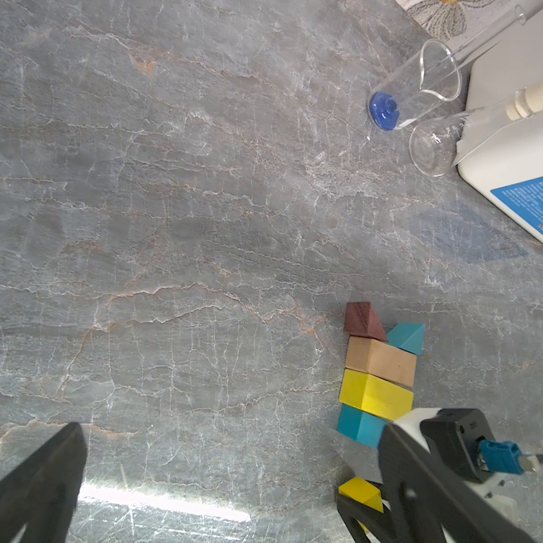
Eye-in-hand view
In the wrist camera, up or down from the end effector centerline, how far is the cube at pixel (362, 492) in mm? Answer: 188 millimetres down
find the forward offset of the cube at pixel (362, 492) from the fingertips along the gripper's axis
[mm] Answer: roughly 88 millimetres
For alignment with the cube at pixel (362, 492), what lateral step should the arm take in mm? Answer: 114 millimetres to the right
